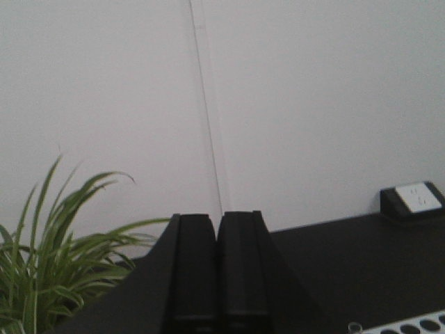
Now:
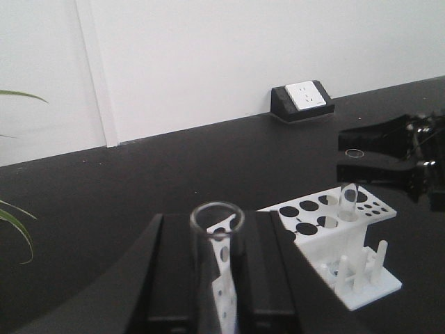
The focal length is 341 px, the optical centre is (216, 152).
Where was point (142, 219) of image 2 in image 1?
hidden
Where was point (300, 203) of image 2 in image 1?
[421, 322]
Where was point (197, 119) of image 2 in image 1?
[306, 218]
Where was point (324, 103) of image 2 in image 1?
[439, 206]
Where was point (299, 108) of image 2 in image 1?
[412, 211]
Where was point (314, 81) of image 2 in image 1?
[427, 183]
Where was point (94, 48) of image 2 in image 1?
[221, 161]
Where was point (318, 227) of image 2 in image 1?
out of view
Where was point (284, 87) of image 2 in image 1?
[393, 189]
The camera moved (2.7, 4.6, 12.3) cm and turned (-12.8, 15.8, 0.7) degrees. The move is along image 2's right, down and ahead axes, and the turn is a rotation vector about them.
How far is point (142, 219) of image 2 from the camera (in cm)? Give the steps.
Match in image 1: hidden, so can't triangulate
Depth ≈ 56.0 cm
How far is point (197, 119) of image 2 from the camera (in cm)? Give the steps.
Match in image 1: (306, 218)
Lens distortion: small
Corrected for the turn = (306, 218) rotated by (12.8, -15.8, -0.7) degrees = (209, 139)
Parallax in y = 139 - 119 = 20 px
Pixels from centre = 139 - 152 = -13 px
Depth = (focal length × move down - pixels from centre × move ahead) / parallax = (341 × 4.6 - (-13) × 12.3) / 20 = (1568.6 - (-159.9)) / 20 = 1728.5 / 20 = 86.4 cm
